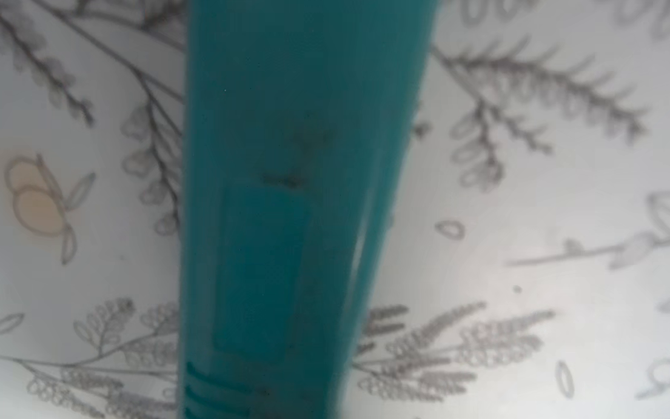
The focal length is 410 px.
The camera is separated from the spot at pixel (507, 400) by 81 millimetres.
In camera coordinates, the spot at pixel (470, 352) has a depth of 76 millimetres.
Straight-line distance, the spot at pixel (65, 384) to the spot at pixel (507, 400): 93 millimetres.
The scene depth at the spot at pixel (80, 356) is 77 millimetres.
Measured from the camera, the spot at pixel (33, 201) is 63 millimetres away.
Along the camera's viewing axis, the spot at pixel (109, 219) is 65 millimetres out.
In camera coordinates, the spot at pixel (150, 221) has a depth of 65 millimetres.
